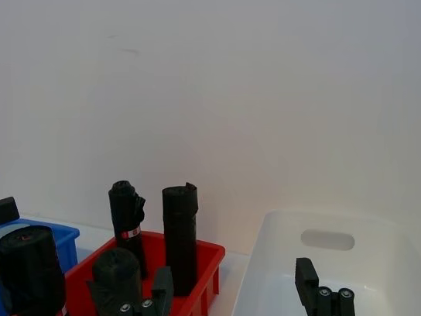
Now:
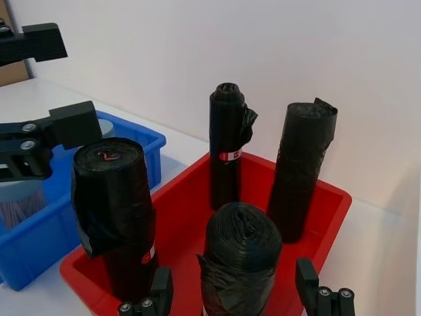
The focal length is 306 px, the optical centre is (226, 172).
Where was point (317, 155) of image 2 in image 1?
[189, 220]
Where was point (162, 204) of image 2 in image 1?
[74, 279]
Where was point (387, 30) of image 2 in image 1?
[226, 134]
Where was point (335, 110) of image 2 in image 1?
[194, 187]
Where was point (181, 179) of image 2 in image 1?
[91, 258]
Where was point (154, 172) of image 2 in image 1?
[70, 259]
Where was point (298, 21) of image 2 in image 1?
[171, 133]
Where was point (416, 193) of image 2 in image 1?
[259, 235]
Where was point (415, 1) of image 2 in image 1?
[236, 116]
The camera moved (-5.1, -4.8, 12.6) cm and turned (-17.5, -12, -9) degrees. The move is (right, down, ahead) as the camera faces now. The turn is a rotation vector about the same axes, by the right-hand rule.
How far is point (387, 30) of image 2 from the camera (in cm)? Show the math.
Match in image 1: (226, 134)
Lens distortion: small
Corrected for the turn = (226, 134) rotated by (17.5, 12, 9) degrees = (309, 36)
Parallax in x = 309 − 387 = -78 px
Pixels from centre = 309 − 226 = 83 px
Depth = (focal length × move right − pixels from centre × move ahead) ÷ parallax = (306 × (-5.1) − 83 × 12.6) ÷ (-78) = (-1560.6 − 1045.8) ÷ (-78) = -2606.4 ÷ (-78) = 33.4 cm
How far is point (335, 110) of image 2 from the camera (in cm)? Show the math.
Match in image 1: (194, 187)
Lens distortion: small
Corrected for the turn = (194, 187) rotated by (17.5, 12, 9) degrees = (264, 92)
Parallax in x = 264 − 335 = -71 px
Pixels from centre = 264 − 226 = 38 px
Depth = (focal length × move right − pixels from centre × move ahead) ÷ parallax = (306 × (-5.1) − 38 × 12.6) ÷ (-71) = (-1560.6 − 478.8) ÷ (-71) = -2039.4 ÷ (-71) = 28.7 cm
